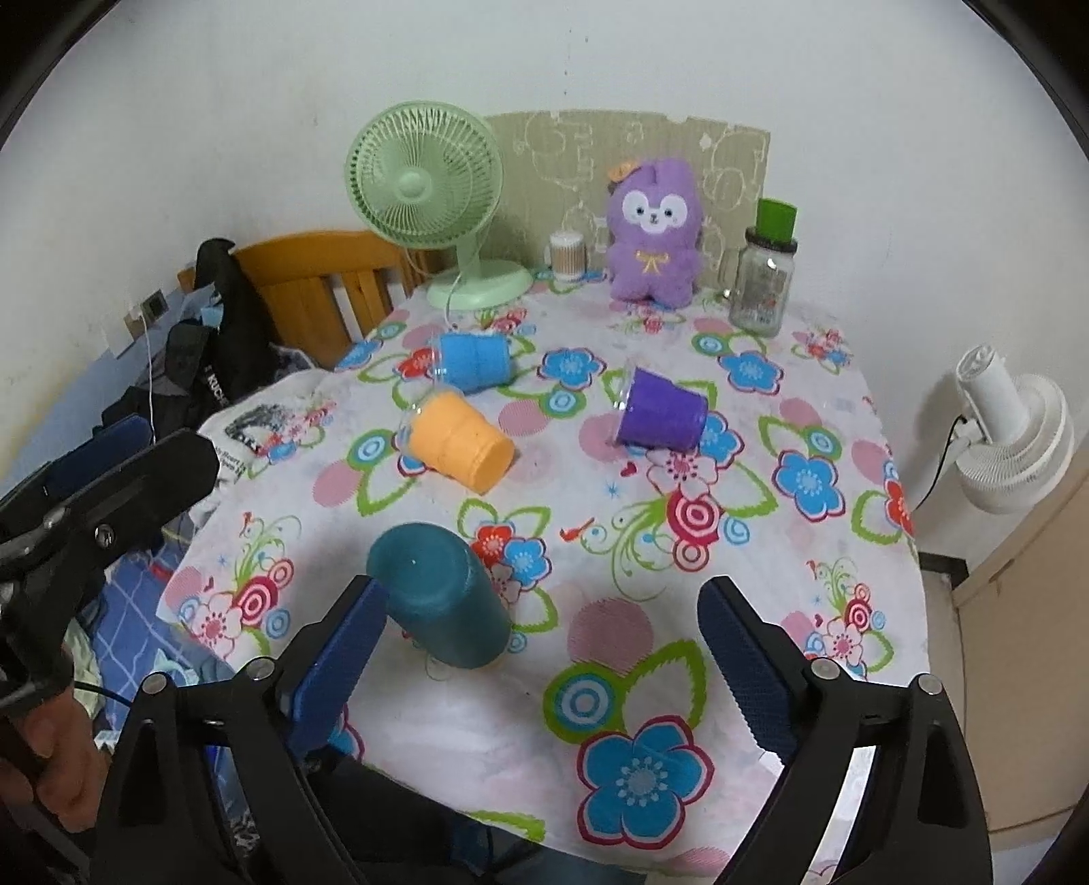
<question>How long is it, the orange cup at pixel [459, 440]?</question>
<answer>9 centimetres</answer>
<question>need distance the blue cup at pixel [471, 361] to the purple cup at pixel [663, 408]</question>
<answer>20 centimetres</answer>
<question>Tell me the distance between the camera and the blue cup at pixel [471, 361].</question>
<answer>41 centimetres</answer>
<question>Please report the distance between the lens and the orange cup at pixel [459, 440].</question>
<answer>33 centimetres</answer>
<question>Depth of the purple cup at pixel [663, 408] from the viewer?</question>
<answer>34 centimetres</answer>
<question>How broad is the blue cup at pixel [471, 361]?</question>
<answer>8 centimetres</answer>
